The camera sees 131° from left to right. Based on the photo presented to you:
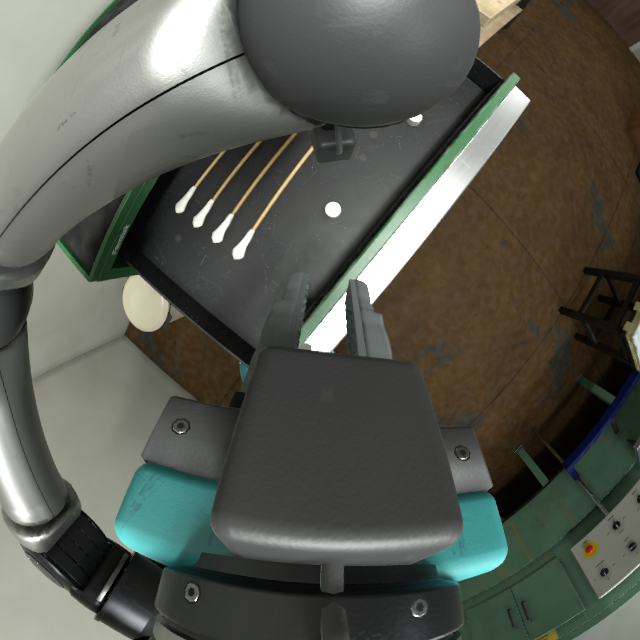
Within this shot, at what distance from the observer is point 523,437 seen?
4.588ft

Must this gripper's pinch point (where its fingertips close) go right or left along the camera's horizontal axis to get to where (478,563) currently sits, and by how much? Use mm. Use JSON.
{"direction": "right", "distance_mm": 26}

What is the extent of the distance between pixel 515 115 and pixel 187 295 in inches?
22.85

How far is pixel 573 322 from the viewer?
1205 mm

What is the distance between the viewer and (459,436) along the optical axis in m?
0.062

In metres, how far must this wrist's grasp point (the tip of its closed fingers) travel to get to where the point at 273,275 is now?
0.256

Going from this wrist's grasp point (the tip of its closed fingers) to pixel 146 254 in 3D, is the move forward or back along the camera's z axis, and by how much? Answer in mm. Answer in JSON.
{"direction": "forward", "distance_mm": 244}

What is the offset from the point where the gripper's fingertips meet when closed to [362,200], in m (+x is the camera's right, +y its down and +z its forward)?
(0.057, -0.153, 0.208)

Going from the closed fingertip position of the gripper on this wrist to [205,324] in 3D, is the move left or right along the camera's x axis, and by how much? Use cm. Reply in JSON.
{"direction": "left", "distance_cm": 17.3}

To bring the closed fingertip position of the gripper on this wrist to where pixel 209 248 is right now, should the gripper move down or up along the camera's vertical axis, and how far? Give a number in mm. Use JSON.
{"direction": "up", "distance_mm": 93}

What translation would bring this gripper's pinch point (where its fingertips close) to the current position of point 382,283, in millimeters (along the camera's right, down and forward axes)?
(70, -25, 159)

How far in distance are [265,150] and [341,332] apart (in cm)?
29.3

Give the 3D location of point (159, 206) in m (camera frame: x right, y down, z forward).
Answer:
(-0.271, -0.191, 0.391)

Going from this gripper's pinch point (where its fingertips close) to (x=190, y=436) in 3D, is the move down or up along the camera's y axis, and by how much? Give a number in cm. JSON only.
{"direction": "down", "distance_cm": 4.5}

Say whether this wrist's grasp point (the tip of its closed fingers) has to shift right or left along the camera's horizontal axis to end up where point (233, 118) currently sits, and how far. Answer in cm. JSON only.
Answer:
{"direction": "left", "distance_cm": 2.6}

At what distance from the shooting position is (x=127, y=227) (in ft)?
1.036

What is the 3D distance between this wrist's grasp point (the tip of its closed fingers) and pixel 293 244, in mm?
250

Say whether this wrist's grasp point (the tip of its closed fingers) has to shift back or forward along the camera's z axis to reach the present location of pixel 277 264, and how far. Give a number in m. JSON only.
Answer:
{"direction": "forward", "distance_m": 0.237}

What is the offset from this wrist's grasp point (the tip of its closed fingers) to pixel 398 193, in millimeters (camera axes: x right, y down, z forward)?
(110, -166, 201)

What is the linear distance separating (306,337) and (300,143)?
0.936 feet
